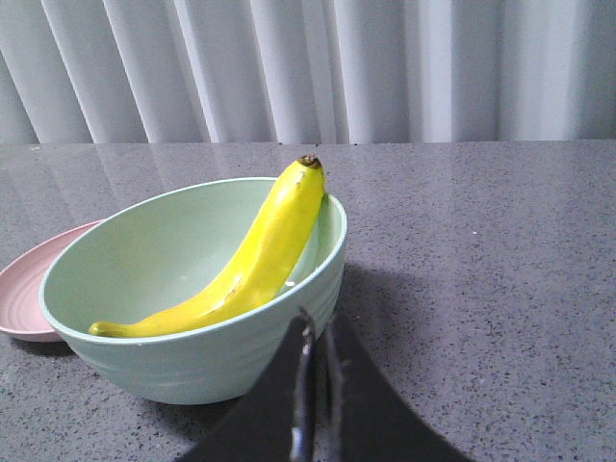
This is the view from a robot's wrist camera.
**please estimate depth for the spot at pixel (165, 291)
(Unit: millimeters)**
about 385 mm

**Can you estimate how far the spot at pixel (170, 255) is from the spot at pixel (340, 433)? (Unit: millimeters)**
about 345 mm

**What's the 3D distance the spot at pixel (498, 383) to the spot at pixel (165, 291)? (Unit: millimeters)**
about 255 mm

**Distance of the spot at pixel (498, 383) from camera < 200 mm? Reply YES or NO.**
NO

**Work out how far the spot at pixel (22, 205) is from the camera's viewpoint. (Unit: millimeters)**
about 700 mm

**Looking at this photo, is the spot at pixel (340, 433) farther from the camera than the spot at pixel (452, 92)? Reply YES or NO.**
NO

